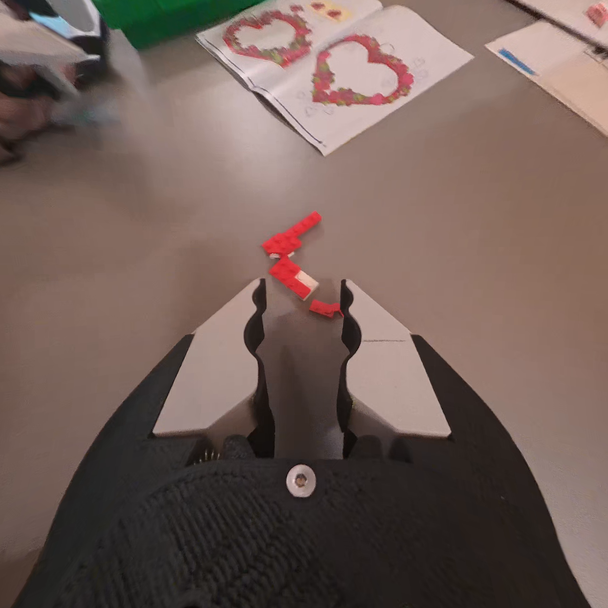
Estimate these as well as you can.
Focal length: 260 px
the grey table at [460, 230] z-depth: 176 millimeters
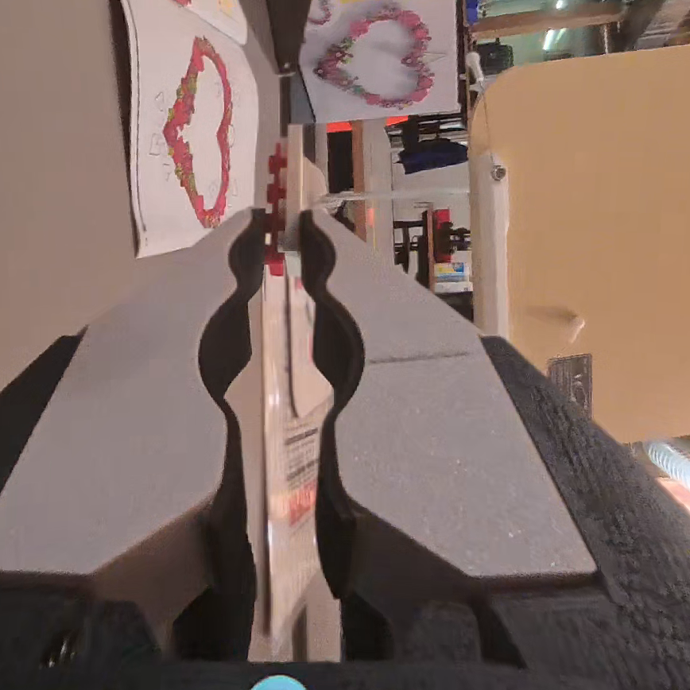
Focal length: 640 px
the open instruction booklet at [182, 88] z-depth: 297 millimeters
